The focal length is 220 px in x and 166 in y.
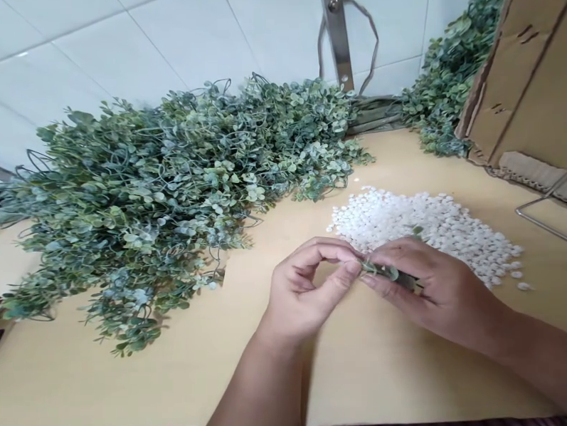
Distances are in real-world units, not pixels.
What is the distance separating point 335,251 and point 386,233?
131 millimetres

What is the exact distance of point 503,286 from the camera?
0.194 m

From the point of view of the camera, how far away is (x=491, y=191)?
274mm

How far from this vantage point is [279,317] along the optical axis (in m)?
0.168

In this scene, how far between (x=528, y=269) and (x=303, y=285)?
0.239 metres

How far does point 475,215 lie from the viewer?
0.254 meters

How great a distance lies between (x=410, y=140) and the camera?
0.414m

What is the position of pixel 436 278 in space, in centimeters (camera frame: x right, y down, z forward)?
(10.3, 5.9, 13.6)

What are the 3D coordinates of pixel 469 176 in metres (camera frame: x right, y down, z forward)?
(0.282, -0.074, 0.307)

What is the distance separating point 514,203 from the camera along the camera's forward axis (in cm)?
25.0

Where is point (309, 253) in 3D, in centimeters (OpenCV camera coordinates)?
(2.1, 4.3, 17.7)

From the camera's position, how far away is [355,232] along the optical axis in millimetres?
294

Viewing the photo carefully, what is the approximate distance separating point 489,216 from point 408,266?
0.661 ft

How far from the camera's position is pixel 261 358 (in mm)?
168

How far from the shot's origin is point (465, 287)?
129 millimetres

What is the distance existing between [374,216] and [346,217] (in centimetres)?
4.2

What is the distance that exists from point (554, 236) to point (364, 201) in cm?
22.3

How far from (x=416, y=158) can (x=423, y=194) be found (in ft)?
0.393
